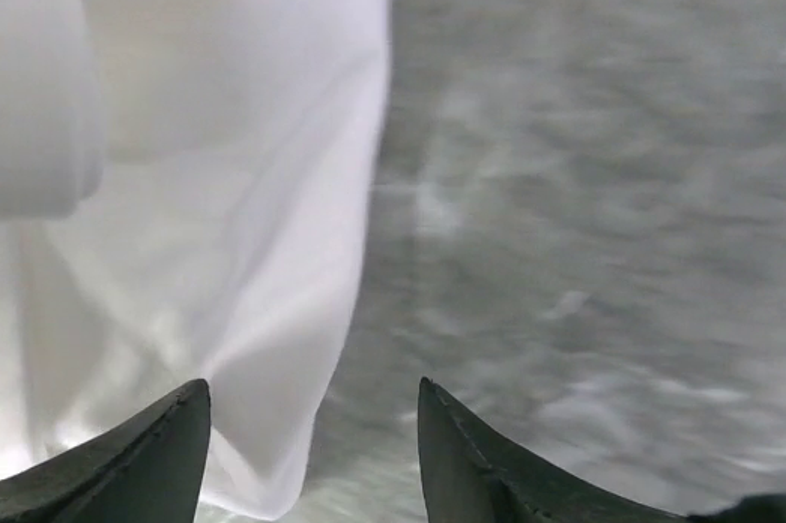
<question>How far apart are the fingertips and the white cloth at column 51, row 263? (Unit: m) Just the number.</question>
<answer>0.105</answer>
